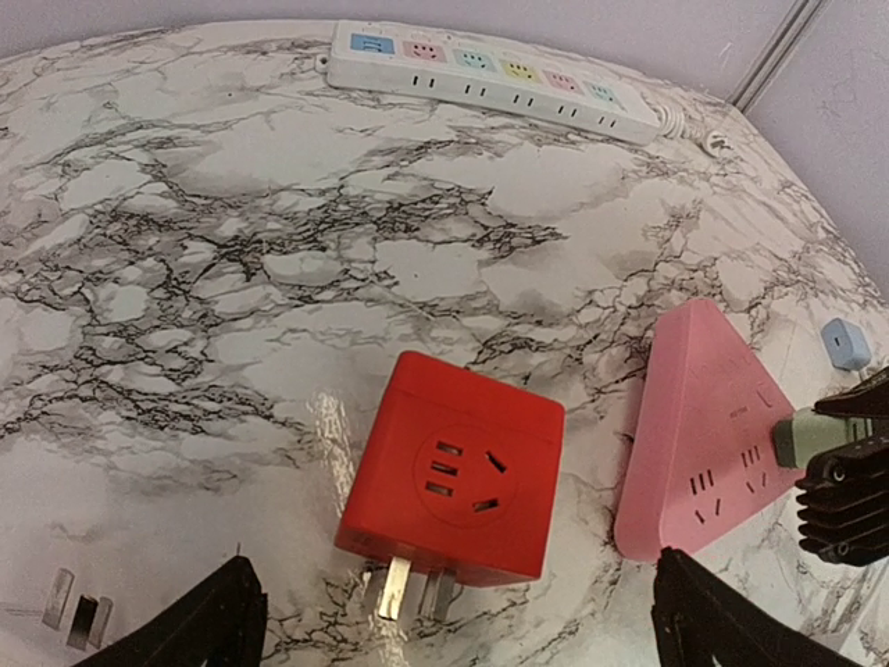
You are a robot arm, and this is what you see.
Question: To push the pink triangular socket block at (702, 431) toward the gripper, which side of it should your hand go on, left or right, as seen from the camera?
(A) right
(B) left
Answer: (A)

Question: If a tracker's offset is estimated x minus true x (rightward positive), and it put the estimate on the pink triangular socket block at (702, 431) when the truth was the long power strip, is the offset positive or negative?
(A) positive
(B) negative
Answer: (A)

Question: Would the camera flash's light be weaker by the time it reached the pink triangular socket block at (702, 431) than at the long power strip?
(A) yes
(B) no
Answer: (B)

Question: If something moved straight from the lens to each object at the same pace, which trip, to the pink triangular socket block at (702, 431) or the red cube adapter, would be slower?
(A) the pink triangular socket block
(B) the red cube adapter
Answer: (A)

Question: First claim: the long power strip is closer to the camera than the red cube adapter. Second claim: the red cube adapter is closer to the camera than the long power strip. Which should be rejected, the first claim or the second claim?
(A) the first claim
(B) the second claim
Answer: (A)

